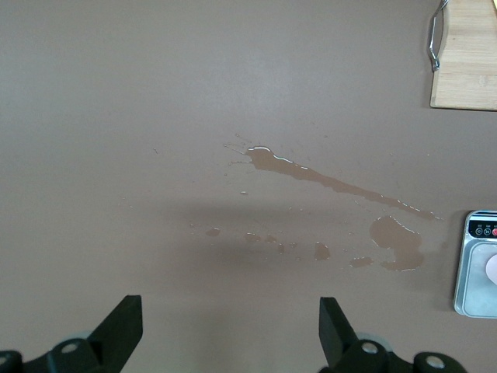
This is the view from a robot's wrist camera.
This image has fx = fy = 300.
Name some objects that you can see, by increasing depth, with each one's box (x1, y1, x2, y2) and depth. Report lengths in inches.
wooden cutting board: [431, 0, 497, 110]; 19.8 in
silver digital kitchen scale: [454, 211, 497, 319]; 21.3 in
brown liquid spill: [245, 146, 438, 220]; 21.5 in
brown liquid spill: [370, 216, 424, 271]; 22.2 in
brown liquid spill: [245, 233, 261, 243]; 22.6 in
brown liquid spill: [315, 242, 330, 260]; 22.6 in
brown liquid spill: [206, 228, 221, 237]; 22.6 in
brown liquid spill: [349, 257, 374, 268]; 22.6 in

